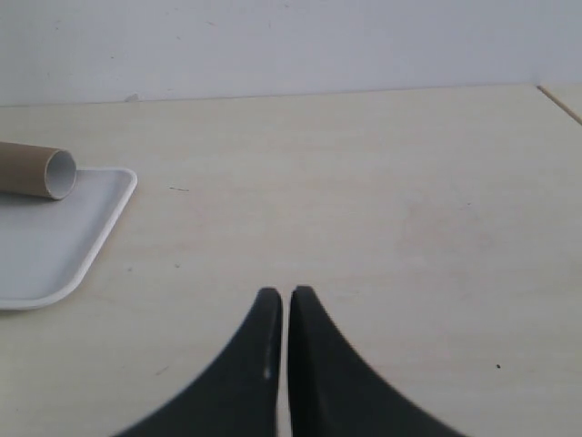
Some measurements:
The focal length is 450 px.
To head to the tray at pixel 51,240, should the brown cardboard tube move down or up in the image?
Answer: down
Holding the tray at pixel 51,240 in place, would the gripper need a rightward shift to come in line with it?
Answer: nope
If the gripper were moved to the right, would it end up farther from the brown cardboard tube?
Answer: yep
